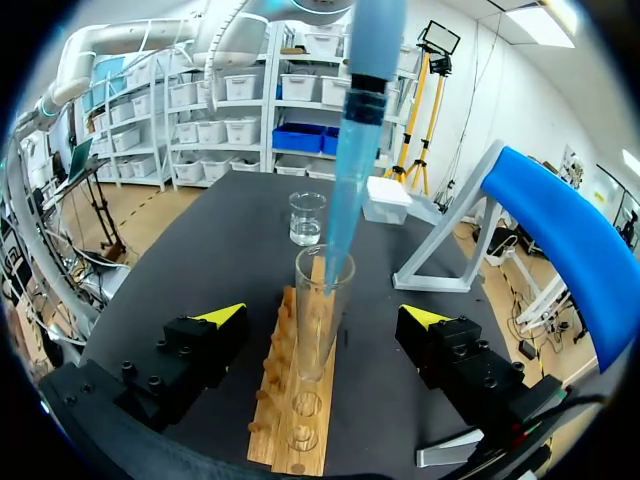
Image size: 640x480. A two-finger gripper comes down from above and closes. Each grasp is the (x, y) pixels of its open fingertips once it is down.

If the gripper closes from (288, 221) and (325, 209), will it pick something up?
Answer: Yes

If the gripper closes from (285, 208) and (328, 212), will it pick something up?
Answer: Yes

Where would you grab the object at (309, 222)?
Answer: [[283, 212], [329, 216]]

